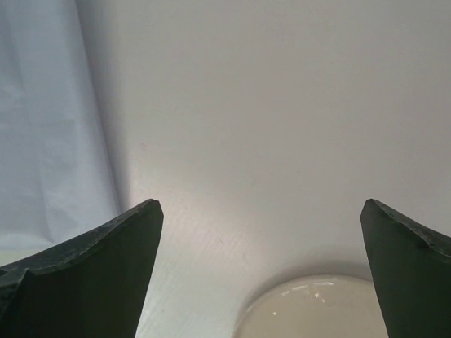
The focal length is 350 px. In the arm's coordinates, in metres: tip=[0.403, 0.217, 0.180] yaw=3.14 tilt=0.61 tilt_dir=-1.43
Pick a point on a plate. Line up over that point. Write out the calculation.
Plate: at (314, 320)
Where the gripper would land: (281, 130)
Gap right in the picture ≈ 0.036 m
Gap up in the picture ≈ -0.192 m
Picture right, in the arm's axes = (cos(yaw), sin(yaw)) = (cos(3.14), sin(3.14)) = (-1.000, 0.002)
Picture up, in the arm's axes = (-sin(yaw), cos(yaw)) = (-0.002, -1.000)
Move = gap right × picture right + gap up × picture up = 0.036 × (-1.000, 0.002) + (-0.192) × (-0.002, -1.000) = (-0.036, 0.192) m
New position = tip + move = (0.403, 0.217) + (-0.036, 0.192) = (0.367, 0.409) m
Distance to move = √((-0.036)² + 0.192²) = 0.195 m
Already lined up (within 0.02 m)? 0.195 ≥ 0.02, so no
